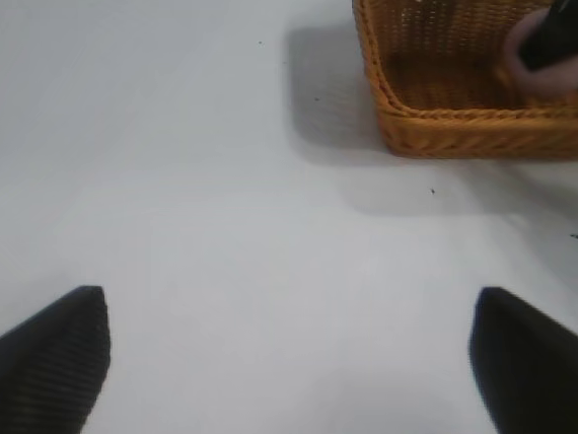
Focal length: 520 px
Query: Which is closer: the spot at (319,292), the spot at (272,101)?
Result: the spot at (319,292)
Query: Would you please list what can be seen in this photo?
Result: There is a brown woven basket with a blurry pinkish object at its right side, a pale surface with small dark specks, and dark gripper fingers at the edges.
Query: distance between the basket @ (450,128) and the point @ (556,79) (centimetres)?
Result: roughly 12.0 cm
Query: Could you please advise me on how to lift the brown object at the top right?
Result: Grip it firmly by its rim or sides and keep it level so that nothing inside falls out.
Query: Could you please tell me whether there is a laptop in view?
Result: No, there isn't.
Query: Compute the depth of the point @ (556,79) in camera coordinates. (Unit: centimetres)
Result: roughly 42.7 cm
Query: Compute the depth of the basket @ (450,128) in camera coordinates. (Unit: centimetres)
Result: roughly 38.2 cm
